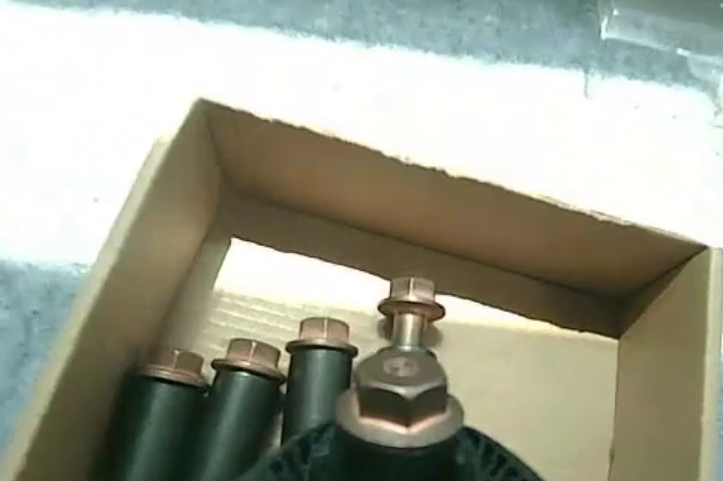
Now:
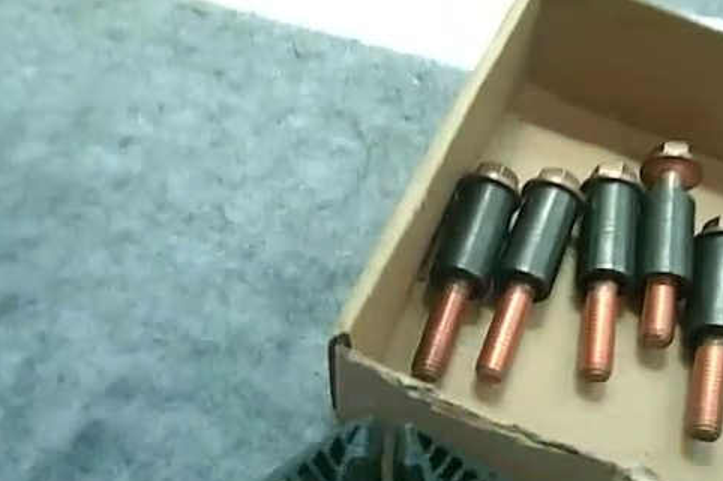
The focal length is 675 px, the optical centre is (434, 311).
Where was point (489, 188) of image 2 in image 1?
[157, 390]
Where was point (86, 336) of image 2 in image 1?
out of view
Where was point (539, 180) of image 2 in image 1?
[225, 362]
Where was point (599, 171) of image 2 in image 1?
[303, 333]
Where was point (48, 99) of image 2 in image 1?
out of view
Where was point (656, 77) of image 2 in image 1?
[369, 196]
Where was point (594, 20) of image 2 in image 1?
[278, 146]
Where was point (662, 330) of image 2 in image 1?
out of view
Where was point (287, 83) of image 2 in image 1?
out of view
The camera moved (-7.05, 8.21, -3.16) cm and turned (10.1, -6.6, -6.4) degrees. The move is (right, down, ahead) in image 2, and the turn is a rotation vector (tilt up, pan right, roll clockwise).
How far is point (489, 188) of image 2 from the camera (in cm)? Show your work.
In image 1: (157, 390)
Lens distortion: small
With the camera's turn undone = (157, 390) rotated by (-10.1, 6.6, 6.4) degrees = (223, 481)
Shift in y = 481 - 188 = 293 px
Pixels from centre = 481 - 311 = 170 px
Depth = (focal length * move down - pixels from centre * move ahead) / shift = (675 * 8.21 - 170 * (-3.16)) / 293 = (5541.75 - (-537.2)) / 293 = 6078.95 / 293 = 20.7 cm
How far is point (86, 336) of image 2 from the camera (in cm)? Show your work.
In image 1: out of view, so can't triangulate
Estimated depth ~ 18.6 cm
